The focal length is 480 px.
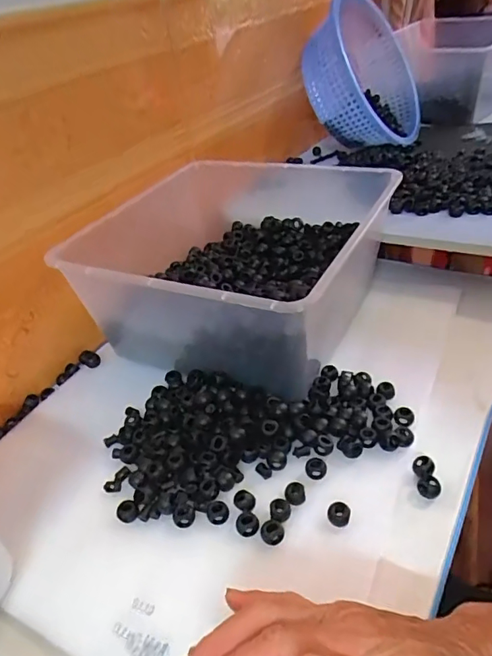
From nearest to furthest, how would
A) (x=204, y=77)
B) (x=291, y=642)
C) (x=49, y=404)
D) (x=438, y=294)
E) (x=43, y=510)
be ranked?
(x=291, y=642) < (x=43, y=510) < (x=49, y=404) < (x=438, y=294) < (x=204, y=77)

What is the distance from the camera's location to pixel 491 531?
0.968 metres

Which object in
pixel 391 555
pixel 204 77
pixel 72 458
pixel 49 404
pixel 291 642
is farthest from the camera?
pixel 204 77

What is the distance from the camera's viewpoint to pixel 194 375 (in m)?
0.488

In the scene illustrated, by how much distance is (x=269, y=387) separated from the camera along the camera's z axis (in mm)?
471

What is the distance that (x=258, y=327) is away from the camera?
0.398 metres

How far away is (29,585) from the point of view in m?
0.355

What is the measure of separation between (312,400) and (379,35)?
88.2 cm

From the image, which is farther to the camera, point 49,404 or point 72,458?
point 49,404

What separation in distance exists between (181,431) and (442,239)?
1.269 ft

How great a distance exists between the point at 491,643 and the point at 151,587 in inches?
8.72

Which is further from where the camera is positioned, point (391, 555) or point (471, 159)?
point (471, 159)

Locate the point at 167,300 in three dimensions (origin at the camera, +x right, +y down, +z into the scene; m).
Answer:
(-0.070, -0.024, 0.425)

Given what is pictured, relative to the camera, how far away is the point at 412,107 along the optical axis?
99.6cm

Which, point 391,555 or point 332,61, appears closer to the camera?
point 391,555

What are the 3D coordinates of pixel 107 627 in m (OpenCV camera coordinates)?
(-0.096, 0.207, 0.329)

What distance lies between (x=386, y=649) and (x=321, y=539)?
13.2 centimetres

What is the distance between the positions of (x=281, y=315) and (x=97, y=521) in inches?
8.98

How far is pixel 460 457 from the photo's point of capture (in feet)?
1.337

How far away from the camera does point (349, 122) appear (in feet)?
2.748

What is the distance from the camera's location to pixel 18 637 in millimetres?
341

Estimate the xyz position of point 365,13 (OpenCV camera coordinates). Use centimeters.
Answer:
(22.7, -59.6, 90.3)

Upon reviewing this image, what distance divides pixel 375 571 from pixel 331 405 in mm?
149
